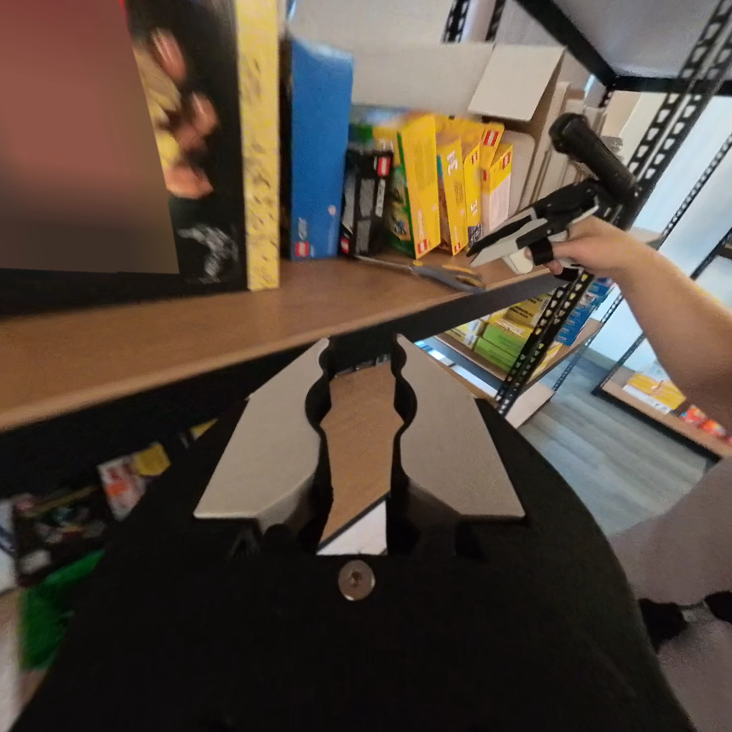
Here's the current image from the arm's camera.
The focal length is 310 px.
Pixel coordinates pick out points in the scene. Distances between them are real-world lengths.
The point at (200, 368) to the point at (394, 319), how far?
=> 21.0 centimetres.
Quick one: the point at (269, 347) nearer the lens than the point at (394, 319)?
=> Yes.
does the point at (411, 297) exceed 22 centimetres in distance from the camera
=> Yes.
